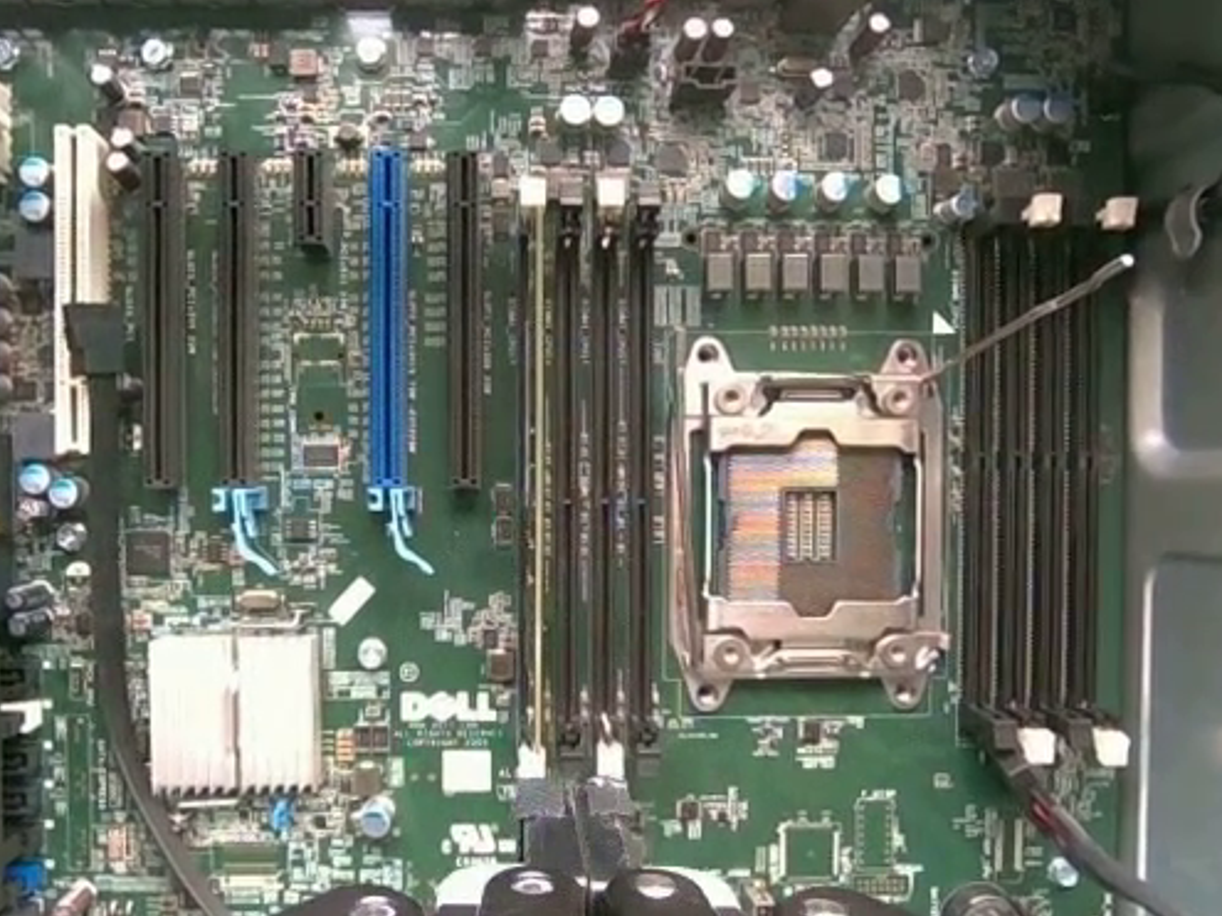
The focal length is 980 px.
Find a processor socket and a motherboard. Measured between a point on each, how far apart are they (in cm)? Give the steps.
Processor socket: at (810, 472), depth ≈ 26.8 cm
Motherboard: at (556, 455), depth ≈ 26.6 cm
Gap across the image ≈ 7.0 cm
Depth gap = 26.8 − 26.6 = 0.2 cm
Straight-line distance = √(gap across the image² + depth gap²) = √(7.0² + 0.2²) = 7.0 cm
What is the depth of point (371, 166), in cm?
25.7
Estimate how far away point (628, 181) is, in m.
0.268
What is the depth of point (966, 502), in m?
0.271
